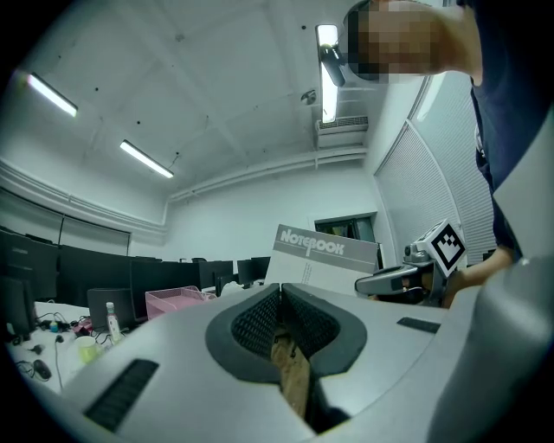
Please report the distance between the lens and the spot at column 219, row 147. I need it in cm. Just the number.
241.9
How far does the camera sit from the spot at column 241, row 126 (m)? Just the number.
2.078
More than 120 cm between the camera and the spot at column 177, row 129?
Yes
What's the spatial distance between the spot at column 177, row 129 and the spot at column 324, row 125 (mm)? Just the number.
2635
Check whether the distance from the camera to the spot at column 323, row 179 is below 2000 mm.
No
